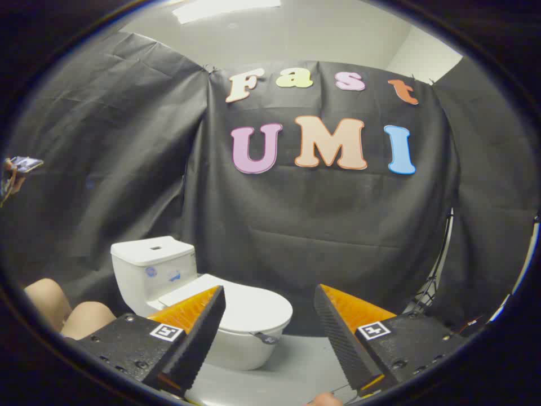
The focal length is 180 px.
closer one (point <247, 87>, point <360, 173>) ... point <360, 173>
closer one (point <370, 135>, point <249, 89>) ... point <370, 135>
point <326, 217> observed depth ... 77.2 cm
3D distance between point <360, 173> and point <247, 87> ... 84.4 cm
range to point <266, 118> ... 84.0 cm
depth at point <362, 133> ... 73.3 cm
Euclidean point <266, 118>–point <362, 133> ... 48.7 cm
